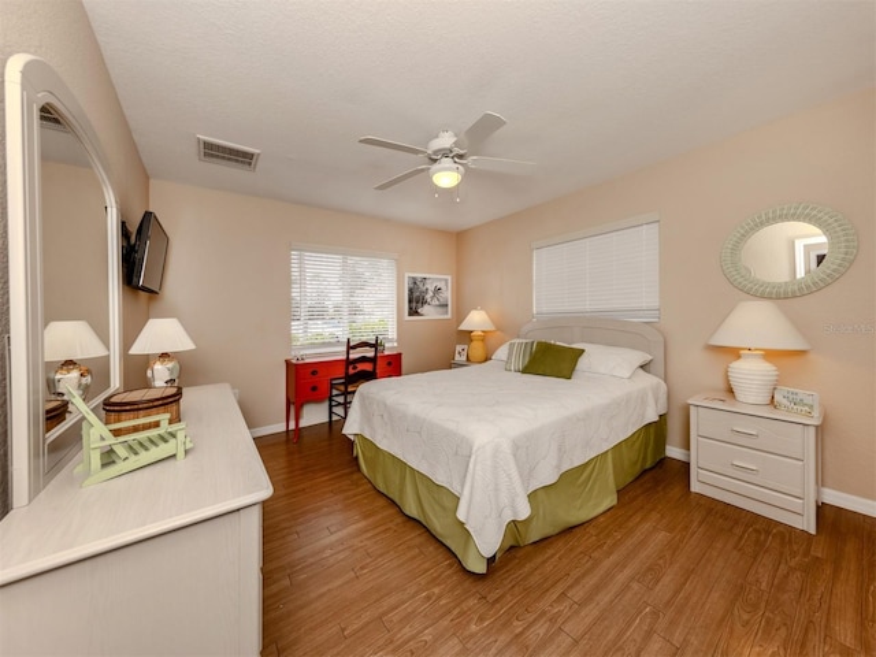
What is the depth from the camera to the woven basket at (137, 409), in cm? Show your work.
Edges: (103, 416), (180, 406)
Physical span across the line of sight ≈ 27.5 cm
Span in pixels = √((180 - 103)² + (416 - 406)²) = 78 px
Focal length ≈ 340 px
Depth = focal length · physical span / span in pixels = 340 · 27.5 / 78 = 119.9 cm
